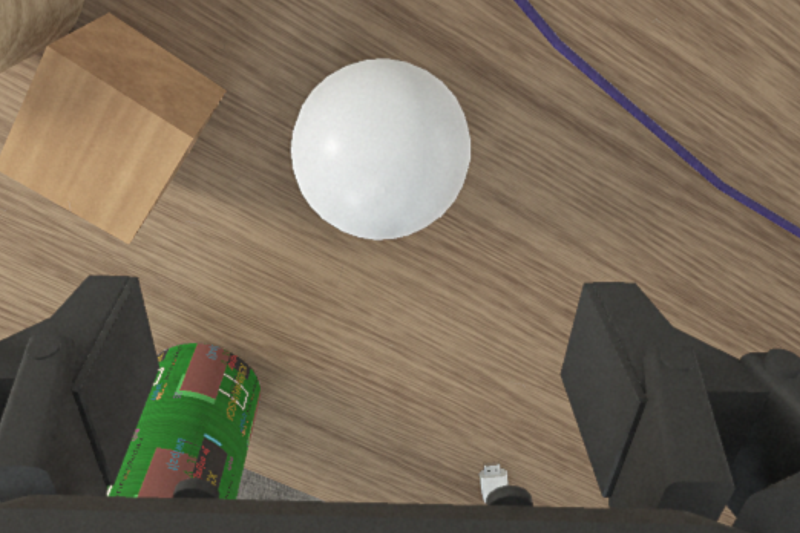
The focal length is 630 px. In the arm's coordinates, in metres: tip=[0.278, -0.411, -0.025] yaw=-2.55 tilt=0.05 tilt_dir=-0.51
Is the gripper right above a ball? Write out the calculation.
Ball: at (380, 149)
Spot straight below the gripper: (367, 173)
Offset right in the image: about 0.004 m
Offset up in the image: about 0.007 m
Image right, in the arm's axes = (cos(yaw), sin(yaw)) = (cos(-2.55), sin(-2.55)) = (-0.830, -0.558)
Image up, in the arm's axes = (-sin(yaw), cos(yaw)) = (0.558, -0.830)
Move = offset right * image right + offset up * image up = 0.004 * (-0.830, -0.558) + 0.007 * (0.558, -0.830) = (0.001, -0.008) m
Goal = tip + move = (0.278, -0.411) + (0.001, -0.008) = (0.279, -0.419) m
Length of the move = sqrt(0.001^2 + (-0.008)^2) = 0.008 m
Lined up (within 0.02 m)? 0.008 < 0.02, so yes
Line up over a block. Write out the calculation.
Block: at (108, 124)
Spot straight below the gripper: (367, 173)
Offset right in the image: about -0.075 m
Offset up in the image: about 0.010 m
Image right, in the arm's axes = (cos(yaw), sin(yaw)) = (cos(-2.55), sin(-2.55)) = (-0.830, -0.558)
Image up, in the arm's axes = (-sin(yaw), cos(yaw)) = (0.558, -0.830)
Move = offset right * image right + offset up * image up = -0.075 * (-0.830, -0.558) + 0.010 * (0.558, -0.830) = (0.068, 0.034) m
Goal = tip + move = (0.278, -0.411) + (0.068, 0.034) = (0.346, -0.377) m
Length of the move = sqrt(0.068^2 + 0.034^2) = 0.076 m
Lined up already (within 0.02 m)? 0.076 >= 0.02, so no
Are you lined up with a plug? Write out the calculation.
Plug: at (492, 478)
Spot straight below the gripper: (367, 173)
Offset right in the image: about 0.064 m
Offset up in the image: about -0.189 m
Image right, in the arm's axes = (cos(yaw), sin(yaw)) = (cos(-2.55), sin(-2.55)) = (-0.830, -0.558)
Image up, in the arm's axes = (-sin(yaw), cos(yaw)) = (0.558, -0.830)
Move = offset right * image right + offset up * image up = 0.064 * (-0.830, -0.558) + (-0.189) * (0.558, -0.830) = (-0.159, 0.121) m
Goal = tip + move = (0.278, -0.411) + (-0.159, 0.121) = (0.119, -0.290) m
Length of the move = sqrt((-0.159)^2 + 0.121^2) = 0.200 m
Lined up (within 0.02 m)? 0.200 >= 0.02, so no
